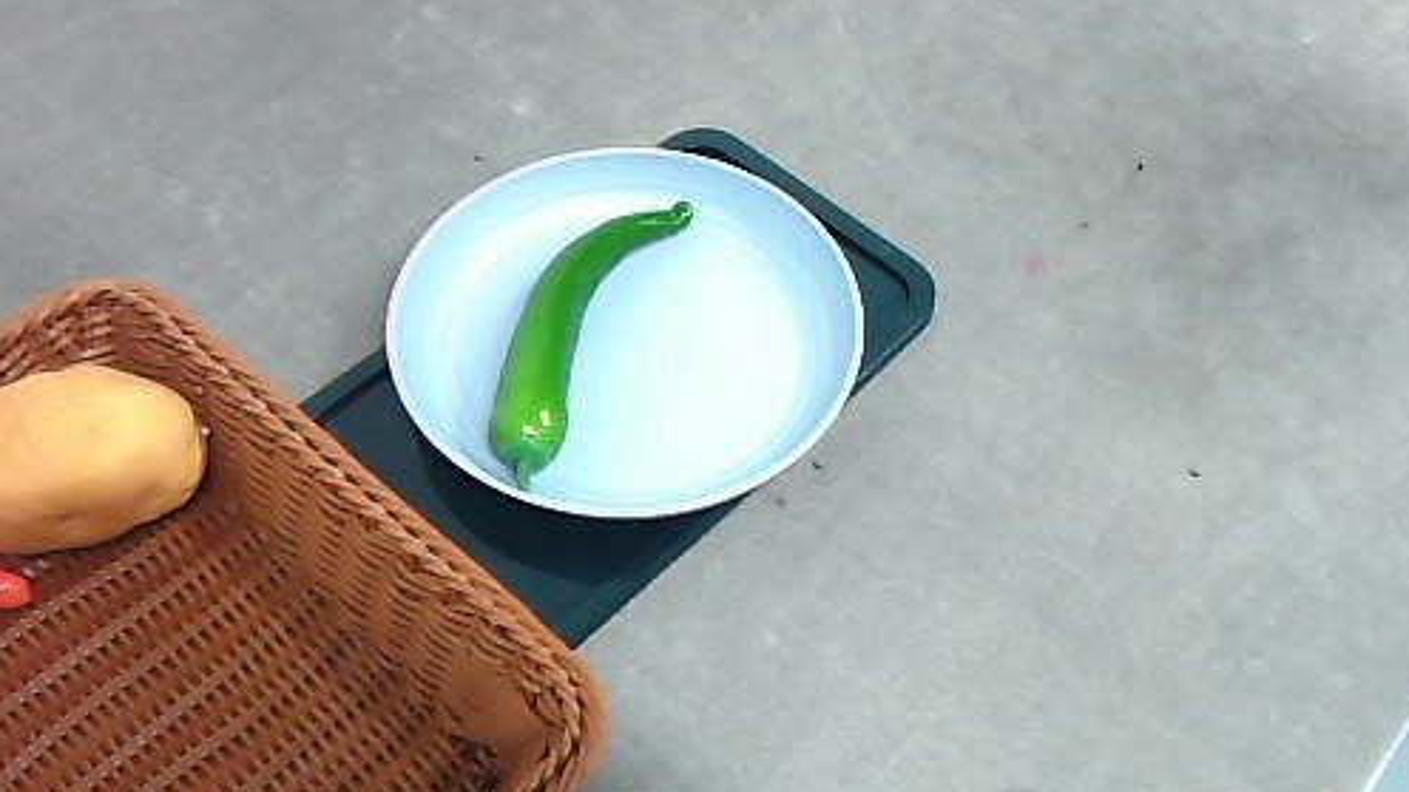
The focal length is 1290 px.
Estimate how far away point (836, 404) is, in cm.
55.4
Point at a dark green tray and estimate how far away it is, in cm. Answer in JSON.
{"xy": [572, 566], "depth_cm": 52.3}
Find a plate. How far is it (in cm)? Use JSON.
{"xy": [717, 353], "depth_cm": 58.1}
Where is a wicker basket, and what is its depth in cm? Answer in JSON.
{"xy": [211, 776], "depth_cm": 46.1}
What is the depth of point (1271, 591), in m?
0.541
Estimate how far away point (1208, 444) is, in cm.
57.7
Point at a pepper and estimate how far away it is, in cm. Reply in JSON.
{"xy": [526, 421], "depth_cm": 52.4}
